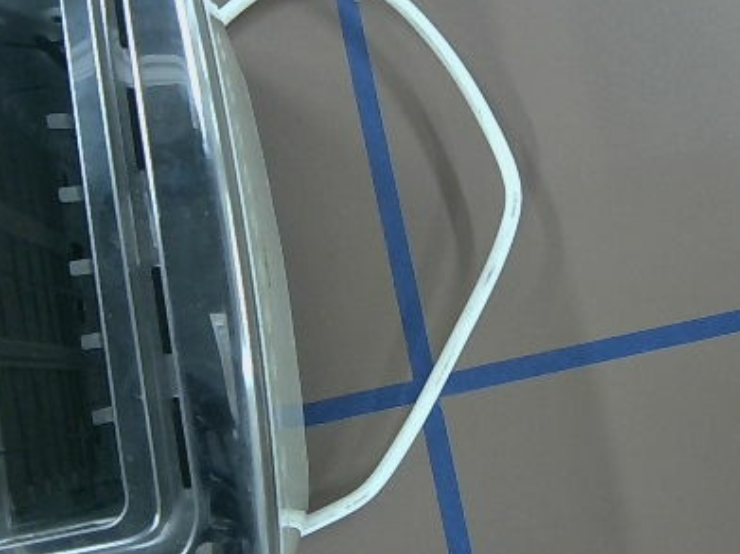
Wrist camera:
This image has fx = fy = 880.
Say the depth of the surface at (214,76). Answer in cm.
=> 23.1
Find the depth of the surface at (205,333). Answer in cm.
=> 21.7
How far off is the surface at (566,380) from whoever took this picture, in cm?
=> 39.8
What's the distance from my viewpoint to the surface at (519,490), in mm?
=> 393
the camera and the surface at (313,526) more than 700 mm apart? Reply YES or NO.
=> NO
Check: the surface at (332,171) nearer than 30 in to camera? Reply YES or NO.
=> YES
